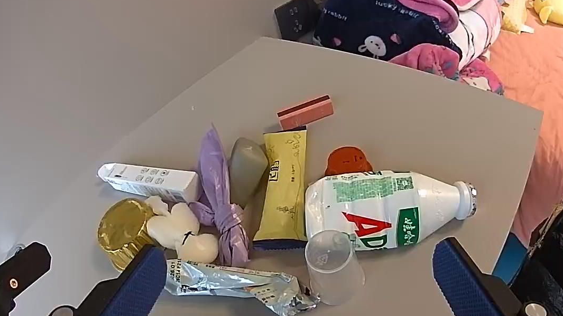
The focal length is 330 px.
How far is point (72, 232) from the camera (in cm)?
33.6
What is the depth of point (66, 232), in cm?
33.8
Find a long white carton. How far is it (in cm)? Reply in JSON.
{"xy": [148, 179], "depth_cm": 32.9}
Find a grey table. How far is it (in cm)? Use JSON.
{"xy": [405, 125], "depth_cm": 34.4}
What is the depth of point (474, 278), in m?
0.079
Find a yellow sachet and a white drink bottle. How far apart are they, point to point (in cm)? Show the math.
Yellow sachet: at (286, 191), depth ~ 28.7 cm
White drink bottle: at (378, 210), depth ~ 23.9 cm
Difference across the image ~ 7.3 cm
Depth difference = 28.7 - 23.9 = 4.8 cm
Total distance = sqrt(difference across the image**2 + depth difference**2) = sqrt(7.3**2 + 4.8**2) = 8.7 cm
